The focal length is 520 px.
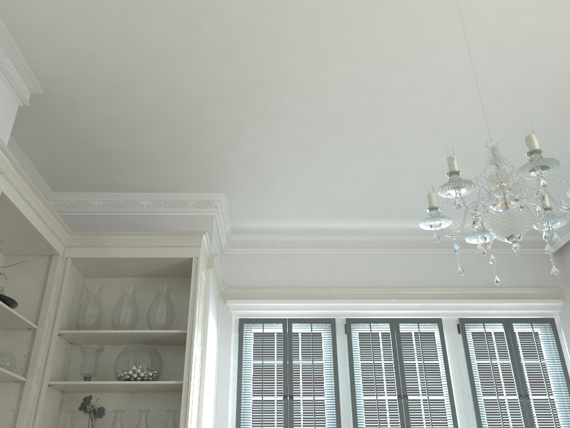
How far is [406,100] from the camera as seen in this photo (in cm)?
327

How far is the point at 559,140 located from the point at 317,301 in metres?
2.35

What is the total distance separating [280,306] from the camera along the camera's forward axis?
473cm

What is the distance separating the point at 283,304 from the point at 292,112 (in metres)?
2.02

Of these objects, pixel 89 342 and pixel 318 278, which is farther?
pixel 318 278

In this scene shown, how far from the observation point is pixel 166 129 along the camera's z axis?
350 centimetres

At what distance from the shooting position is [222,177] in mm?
4059

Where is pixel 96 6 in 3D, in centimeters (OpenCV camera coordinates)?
(-95, -104, 260)

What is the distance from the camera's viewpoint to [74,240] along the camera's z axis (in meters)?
3.68

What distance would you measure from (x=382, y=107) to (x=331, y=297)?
6.75ft

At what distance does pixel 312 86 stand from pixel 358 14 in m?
0.58

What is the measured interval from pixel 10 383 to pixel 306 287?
2522mm

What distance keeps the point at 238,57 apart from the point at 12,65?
49.4 inches

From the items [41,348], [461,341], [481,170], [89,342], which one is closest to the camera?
[41,348]

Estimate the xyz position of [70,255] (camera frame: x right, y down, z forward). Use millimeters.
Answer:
(-1505, 290, 3633)

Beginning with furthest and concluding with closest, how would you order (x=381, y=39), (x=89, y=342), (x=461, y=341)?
(x=461, y=341)
(x=89, y=342)
(x=381, y=39)

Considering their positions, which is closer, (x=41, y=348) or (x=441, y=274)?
(x=41, y=348)

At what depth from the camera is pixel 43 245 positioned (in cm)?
344

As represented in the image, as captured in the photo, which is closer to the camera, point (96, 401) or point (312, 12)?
point (312, 12)

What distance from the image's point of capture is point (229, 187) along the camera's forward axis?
4186 mm

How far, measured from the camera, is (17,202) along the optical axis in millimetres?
2974

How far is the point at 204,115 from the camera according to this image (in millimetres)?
3379

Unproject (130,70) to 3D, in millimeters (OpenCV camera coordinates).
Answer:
(-897, -834, 2999)
